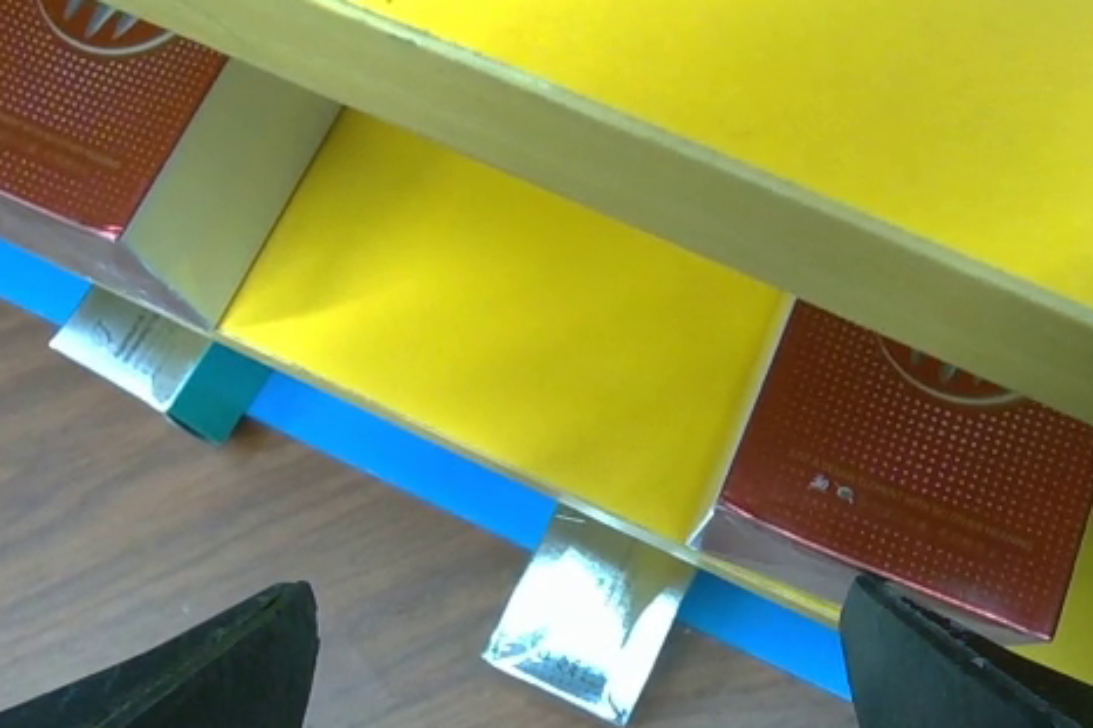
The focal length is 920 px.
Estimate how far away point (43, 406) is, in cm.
34.1
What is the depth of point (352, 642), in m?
0.321
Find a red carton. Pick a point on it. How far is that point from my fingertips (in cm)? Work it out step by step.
Where the fingertips would meet: pixel (576, 603), depth ≈ 14.9 cm
Red carton: pixel (885, 464), depth ≈ 14.4 cm
Ahead = object depth - fingertip depth = 14.4 - 14.9 = -0.5 cm
Right of the fingertips ≈ 4.9 cm
Down from the fingertips ≈ -2.2 cm
Straight-line distance = √(ahead² + right² + down²) = √((-0.5)² + 4.9² + (-2.2)²) = 5.4 cm
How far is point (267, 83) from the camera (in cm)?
17.4
